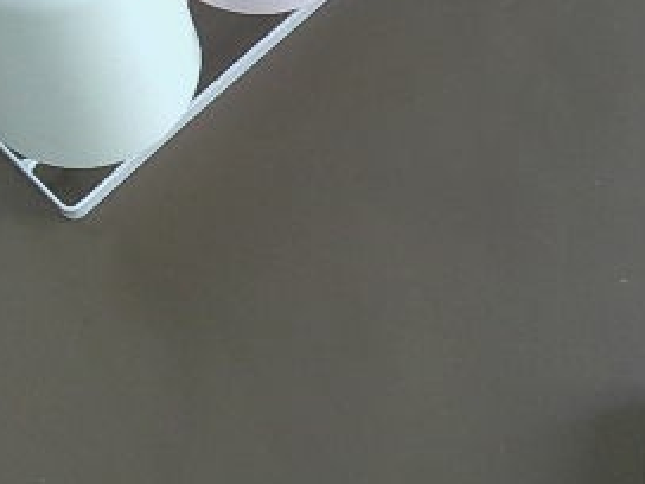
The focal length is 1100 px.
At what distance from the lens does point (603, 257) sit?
0.448 metres

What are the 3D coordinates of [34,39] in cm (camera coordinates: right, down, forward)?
(-7.5, -5.3, 28.9)

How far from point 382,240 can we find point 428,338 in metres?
0.043

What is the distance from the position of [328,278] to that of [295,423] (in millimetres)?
58

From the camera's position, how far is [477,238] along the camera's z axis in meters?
0.444

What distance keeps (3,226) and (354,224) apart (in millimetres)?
136

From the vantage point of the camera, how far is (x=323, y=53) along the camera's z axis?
0.454 m

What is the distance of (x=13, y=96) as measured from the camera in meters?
0.315

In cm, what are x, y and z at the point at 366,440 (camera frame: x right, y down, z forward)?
(1.7, 7.6, 42.2)

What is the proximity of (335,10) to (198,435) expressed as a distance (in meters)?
0.182

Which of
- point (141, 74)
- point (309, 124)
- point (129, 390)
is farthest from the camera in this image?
point (309, 124)

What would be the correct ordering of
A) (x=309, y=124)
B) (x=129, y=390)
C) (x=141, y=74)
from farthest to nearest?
(x=309, y=124) > (x=129, y=390) > (x=141, y=74)

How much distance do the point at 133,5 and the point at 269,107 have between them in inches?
6.04

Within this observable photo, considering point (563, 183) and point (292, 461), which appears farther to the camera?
point (563, 183)

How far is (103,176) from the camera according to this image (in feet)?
1.417

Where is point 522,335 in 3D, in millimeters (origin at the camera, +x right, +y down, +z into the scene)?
(80, 37, 438)

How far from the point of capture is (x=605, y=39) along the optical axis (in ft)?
1.539

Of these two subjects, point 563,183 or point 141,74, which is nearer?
point 141,74

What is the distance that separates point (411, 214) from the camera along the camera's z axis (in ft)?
1.455

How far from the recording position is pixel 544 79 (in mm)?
462

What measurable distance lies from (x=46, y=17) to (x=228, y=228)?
0.164m

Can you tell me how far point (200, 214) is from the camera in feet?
1.426

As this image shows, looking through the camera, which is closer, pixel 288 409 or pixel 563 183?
pixel 288 409
